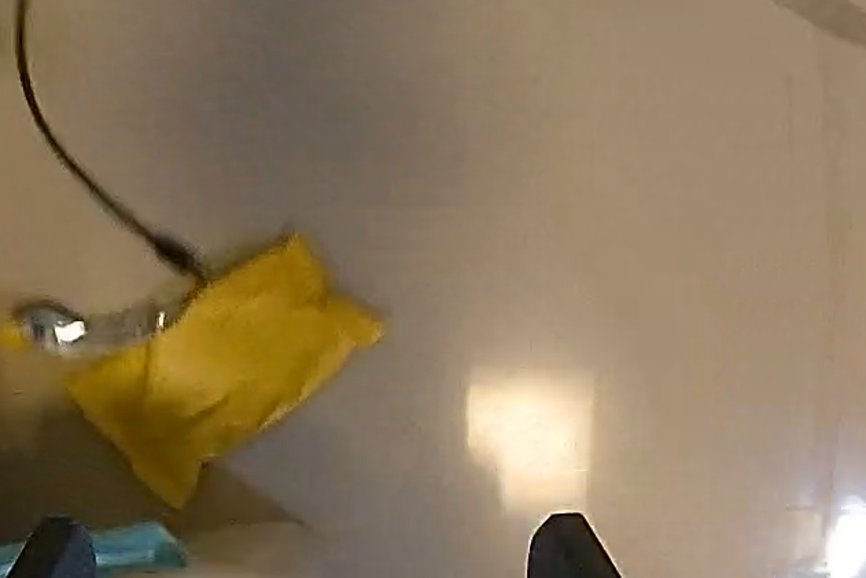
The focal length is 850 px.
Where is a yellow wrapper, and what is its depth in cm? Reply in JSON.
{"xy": [266, 332], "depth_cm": 33.5}
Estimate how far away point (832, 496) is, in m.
0.325
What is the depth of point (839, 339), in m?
0.317
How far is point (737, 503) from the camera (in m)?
0.331
